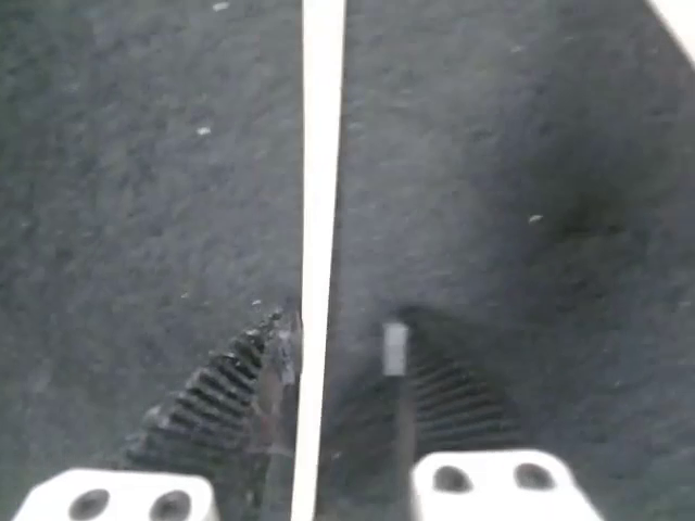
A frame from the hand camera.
Q: Along the viewing direction, how far away is point 91,166? Give it in inches.
A: 4.0
Q: what depth is point 60,346 at
Give it in inches.
A: 4.6
Q: Pick the nearer of point 199,80 and point 64,401.
A: point 199,80
Q: What's the camera's distance to point 273,200? Give it in inches.
A: 4.2
Q: Guess how far point 429,480 is from the lens. Give it in inches.
A: 3.1
